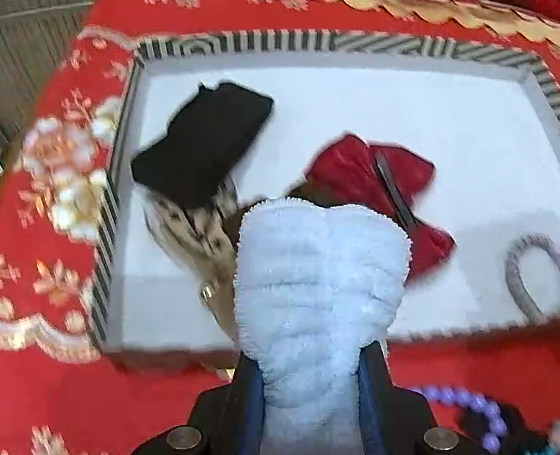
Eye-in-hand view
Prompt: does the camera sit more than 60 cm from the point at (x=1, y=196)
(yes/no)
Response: no

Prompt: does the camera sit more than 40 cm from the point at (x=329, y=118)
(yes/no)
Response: no

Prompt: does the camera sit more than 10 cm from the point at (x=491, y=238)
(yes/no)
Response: yes

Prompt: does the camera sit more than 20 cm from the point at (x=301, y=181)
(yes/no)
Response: yes

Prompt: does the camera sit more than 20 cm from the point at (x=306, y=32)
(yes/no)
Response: yes

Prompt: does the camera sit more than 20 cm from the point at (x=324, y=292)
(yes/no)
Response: no

